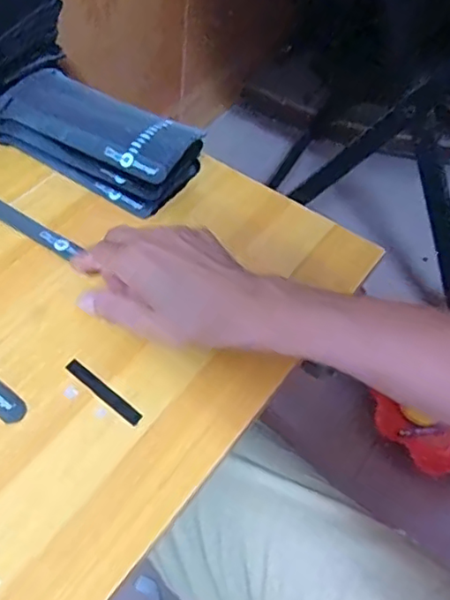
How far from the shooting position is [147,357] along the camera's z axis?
1.487ft

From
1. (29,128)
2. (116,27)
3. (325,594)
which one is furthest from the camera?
(116,27)

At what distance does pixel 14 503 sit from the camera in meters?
0.39

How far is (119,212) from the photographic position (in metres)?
0.55

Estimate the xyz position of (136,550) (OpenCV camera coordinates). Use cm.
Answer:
(-5.7, 15.6, 38.1)

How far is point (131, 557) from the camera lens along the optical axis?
37.7 centimetres

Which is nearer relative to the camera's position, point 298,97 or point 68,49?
point 68,49

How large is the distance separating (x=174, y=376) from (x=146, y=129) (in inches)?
10.02

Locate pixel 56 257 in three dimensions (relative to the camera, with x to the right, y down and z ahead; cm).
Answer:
(-14.8, -3.8, 51.1)

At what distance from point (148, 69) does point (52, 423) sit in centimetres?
99.7

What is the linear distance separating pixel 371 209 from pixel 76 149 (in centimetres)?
81.7

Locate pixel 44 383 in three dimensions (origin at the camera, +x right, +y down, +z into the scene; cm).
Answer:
(-13.5, 6.2, 44.0)

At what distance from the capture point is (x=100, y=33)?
1.14 metres

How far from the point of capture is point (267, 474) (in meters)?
0.48

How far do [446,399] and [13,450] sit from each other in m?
0.29

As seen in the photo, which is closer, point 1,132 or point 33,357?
point 33,357

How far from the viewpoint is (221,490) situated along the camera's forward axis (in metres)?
0.47

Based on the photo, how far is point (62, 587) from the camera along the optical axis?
363 millimetres

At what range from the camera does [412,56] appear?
110.4cm

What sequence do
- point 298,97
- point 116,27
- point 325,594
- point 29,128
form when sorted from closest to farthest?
point 325,594, point 29,128, point 116,27, point 298,97

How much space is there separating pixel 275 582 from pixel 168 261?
9.66 inches

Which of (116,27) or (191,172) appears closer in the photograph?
(191,172)

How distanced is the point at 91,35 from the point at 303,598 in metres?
1.06
